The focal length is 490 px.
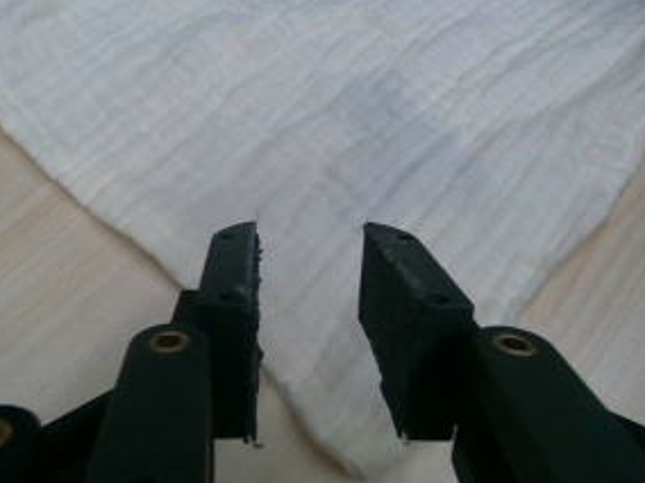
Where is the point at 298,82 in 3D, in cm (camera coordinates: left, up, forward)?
(1.1, 6.7, 20.8)

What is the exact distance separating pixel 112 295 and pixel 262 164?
73mm

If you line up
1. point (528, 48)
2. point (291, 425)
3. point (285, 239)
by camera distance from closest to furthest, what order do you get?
point (291, 425)
point (285, 239)
point (528, 48)

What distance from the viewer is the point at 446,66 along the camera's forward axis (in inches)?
8.79

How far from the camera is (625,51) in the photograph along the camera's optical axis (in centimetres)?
24.3

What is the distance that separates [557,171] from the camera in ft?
0.669

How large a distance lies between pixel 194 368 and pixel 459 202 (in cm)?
14.7

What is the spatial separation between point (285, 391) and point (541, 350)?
0.092 metres

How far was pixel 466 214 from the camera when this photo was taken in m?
0.189

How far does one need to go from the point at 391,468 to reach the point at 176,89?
0.525ft

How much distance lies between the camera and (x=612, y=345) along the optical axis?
0.568 ft

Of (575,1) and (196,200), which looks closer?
(196,200)

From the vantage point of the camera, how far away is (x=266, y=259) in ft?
0.554

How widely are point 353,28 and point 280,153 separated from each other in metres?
0.080

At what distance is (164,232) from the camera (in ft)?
0.550

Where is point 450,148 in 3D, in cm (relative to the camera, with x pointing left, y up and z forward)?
(-5.0, 3.7, 20.2)

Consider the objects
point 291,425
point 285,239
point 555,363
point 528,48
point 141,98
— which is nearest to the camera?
point 555,363

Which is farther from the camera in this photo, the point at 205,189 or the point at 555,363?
the point at 205,189

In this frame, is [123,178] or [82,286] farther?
[123,178]

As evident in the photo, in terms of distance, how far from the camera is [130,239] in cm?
16.5

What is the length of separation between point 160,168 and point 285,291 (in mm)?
67

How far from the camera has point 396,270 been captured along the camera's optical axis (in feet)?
0.290

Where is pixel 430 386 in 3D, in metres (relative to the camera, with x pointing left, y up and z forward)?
(-0.017, -0.023, 0.081)
